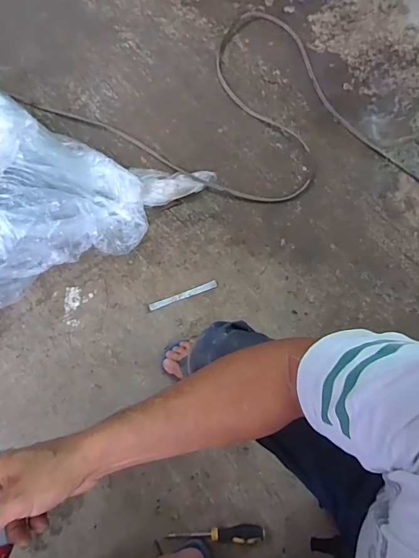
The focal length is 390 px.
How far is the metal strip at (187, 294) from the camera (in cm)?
98.6
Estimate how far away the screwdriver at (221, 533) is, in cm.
80.5
